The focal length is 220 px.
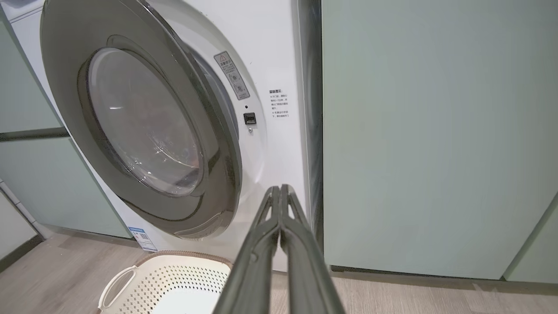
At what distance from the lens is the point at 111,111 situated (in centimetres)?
46.9

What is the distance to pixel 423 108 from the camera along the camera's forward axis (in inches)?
12.70

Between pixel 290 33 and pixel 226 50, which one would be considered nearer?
pixel 290 33

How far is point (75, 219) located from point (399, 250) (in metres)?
1.07

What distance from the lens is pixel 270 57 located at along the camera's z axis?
32.4 cm

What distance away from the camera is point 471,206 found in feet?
1.27

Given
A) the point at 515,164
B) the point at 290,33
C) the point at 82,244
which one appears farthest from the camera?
the point at 82,244

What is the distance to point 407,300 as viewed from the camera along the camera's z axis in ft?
1.75

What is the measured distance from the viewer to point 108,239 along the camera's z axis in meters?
0.88

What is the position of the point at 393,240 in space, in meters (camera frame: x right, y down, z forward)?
(0.258, 0.183, 0.468)

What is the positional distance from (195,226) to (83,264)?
2.216 ft

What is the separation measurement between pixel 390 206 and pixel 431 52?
28.1 cm

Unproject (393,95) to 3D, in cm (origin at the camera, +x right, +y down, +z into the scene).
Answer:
(17.8, -9.7, 32.3)

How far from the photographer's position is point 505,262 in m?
0.44

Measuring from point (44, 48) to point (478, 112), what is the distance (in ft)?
2.51

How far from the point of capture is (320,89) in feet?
1.19

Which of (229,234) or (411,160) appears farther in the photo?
(229,234)

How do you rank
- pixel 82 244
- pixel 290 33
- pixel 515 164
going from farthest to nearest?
1. pixel 82 244
2. pixel 515 164
3. pixel 290 33

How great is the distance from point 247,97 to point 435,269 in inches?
22.69

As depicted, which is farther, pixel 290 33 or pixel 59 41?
pixel 59 41

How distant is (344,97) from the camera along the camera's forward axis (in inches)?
13.31

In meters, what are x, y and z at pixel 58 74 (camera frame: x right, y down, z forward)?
(-0.439, -0.170, 0.401)

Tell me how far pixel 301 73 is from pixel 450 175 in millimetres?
316
